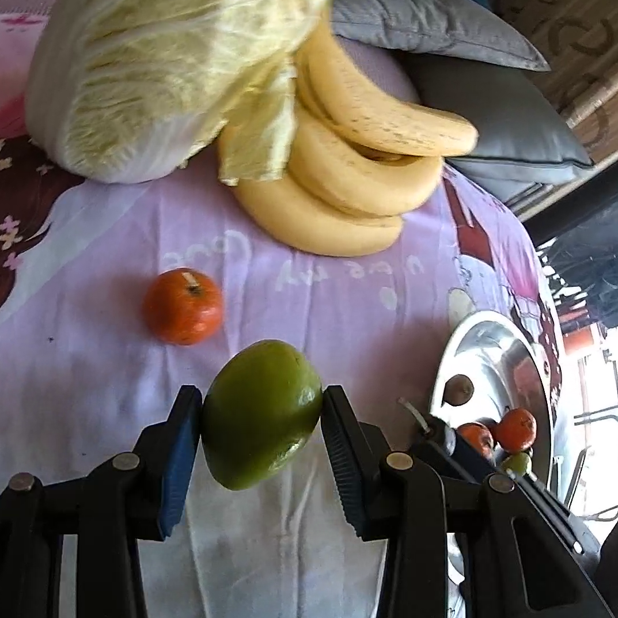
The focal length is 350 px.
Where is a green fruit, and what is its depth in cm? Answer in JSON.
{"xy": [261, 412], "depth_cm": 10.5}
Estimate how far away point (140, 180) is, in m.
0.181
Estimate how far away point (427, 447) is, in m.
0.132
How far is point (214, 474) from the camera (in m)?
0.112
